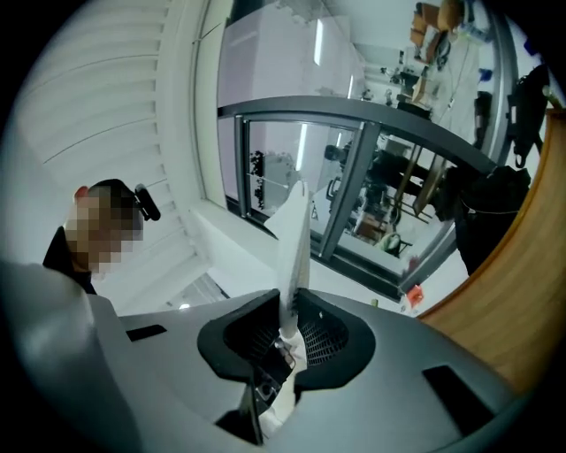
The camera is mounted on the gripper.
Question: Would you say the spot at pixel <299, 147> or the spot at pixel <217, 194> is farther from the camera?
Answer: spot at pixel <217, 194>

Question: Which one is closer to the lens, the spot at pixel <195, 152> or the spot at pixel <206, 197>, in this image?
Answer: spot at pixel <195, 152>

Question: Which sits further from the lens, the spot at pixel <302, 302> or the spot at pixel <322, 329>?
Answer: spot at pixel <302, 302>

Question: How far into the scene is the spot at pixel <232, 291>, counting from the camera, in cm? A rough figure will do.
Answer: 221

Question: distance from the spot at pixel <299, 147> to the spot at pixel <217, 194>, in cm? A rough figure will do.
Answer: 99

